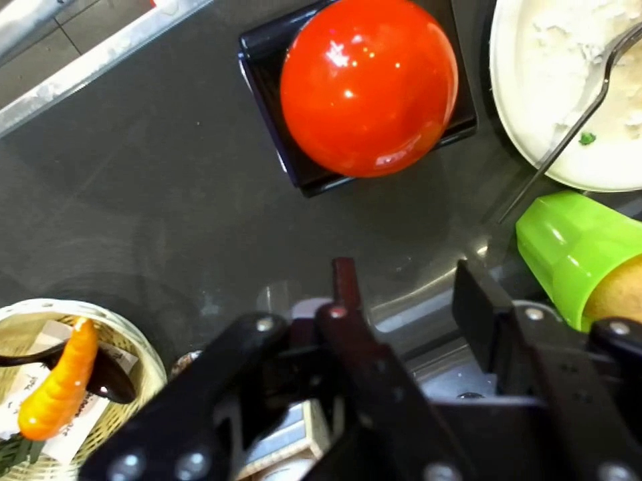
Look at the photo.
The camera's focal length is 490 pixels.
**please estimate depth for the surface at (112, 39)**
335 millimeters

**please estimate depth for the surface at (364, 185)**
360 millimeters

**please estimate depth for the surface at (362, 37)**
220 millimeters

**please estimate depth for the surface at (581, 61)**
325 millimeters

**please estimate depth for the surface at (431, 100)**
232 millimeters

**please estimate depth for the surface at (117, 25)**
1060 millimeters

